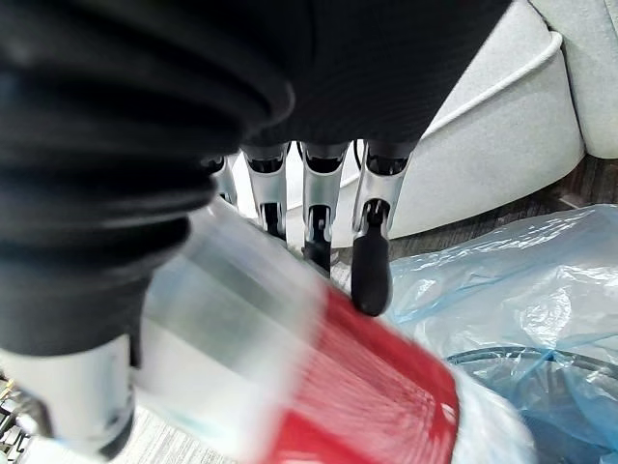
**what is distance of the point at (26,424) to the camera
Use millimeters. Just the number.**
66

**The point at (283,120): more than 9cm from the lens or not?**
No

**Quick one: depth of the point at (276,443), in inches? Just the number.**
3.5

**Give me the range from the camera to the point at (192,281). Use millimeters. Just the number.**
83

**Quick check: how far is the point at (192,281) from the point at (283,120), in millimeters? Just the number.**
50

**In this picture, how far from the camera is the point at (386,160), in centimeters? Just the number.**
10.2

